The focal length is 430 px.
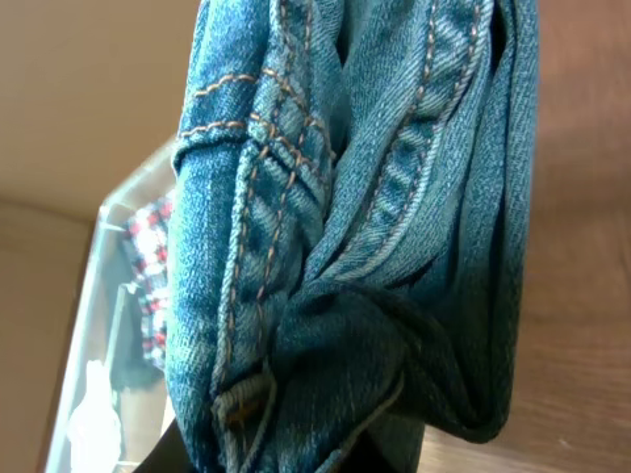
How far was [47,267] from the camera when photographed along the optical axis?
0.993 metres

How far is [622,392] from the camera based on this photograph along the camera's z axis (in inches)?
8.55

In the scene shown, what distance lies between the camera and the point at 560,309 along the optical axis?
24.5 centimetres

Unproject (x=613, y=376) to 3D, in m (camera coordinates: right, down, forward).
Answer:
(0.144, 0.068, 0.221)

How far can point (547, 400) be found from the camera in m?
0.237

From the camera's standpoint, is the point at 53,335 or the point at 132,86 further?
the point at 53,335

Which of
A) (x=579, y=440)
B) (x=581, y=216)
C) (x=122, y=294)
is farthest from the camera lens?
(x=122, y=294)

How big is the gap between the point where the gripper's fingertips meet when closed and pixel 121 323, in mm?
445

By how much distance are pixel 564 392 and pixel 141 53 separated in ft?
1.762

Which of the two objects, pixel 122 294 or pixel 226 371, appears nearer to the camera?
pixel 226 371

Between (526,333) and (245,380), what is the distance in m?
0.232

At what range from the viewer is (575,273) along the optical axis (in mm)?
245

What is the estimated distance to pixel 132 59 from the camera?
51.8cm

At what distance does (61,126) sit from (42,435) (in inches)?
28.19

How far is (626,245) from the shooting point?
0.233 meters

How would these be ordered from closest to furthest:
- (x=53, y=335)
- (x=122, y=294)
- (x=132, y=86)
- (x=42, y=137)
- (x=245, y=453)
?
(x=245, y=453) < (x=122, y=294) < (x=132, y=86) < (x=42, y=137) < (x=53, y=335)

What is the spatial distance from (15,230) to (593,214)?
1.127 m

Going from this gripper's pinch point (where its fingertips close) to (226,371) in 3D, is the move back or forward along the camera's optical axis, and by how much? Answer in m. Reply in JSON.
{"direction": "back", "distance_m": 0.032}

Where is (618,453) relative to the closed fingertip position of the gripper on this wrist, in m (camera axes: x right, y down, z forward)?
(0.149, 0.066, 0.117)

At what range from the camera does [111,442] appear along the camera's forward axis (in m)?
0.597

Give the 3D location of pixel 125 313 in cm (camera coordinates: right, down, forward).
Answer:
(-22.1, 9.0, 47.6)

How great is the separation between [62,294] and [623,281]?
1107mm

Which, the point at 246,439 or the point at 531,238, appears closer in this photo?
the point at 246,439

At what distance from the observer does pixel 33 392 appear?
91.7 cm

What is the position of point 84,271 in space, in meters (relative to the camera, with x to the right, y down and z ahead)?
(-0.598, 0.091, 1.050)

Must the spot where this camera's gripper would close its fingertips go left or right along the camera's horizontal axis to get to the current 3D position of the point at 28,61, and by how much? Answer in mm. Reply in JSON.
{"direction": "left", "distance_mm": 360}

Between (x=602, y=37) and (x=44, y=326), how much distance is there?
1123 millimetres
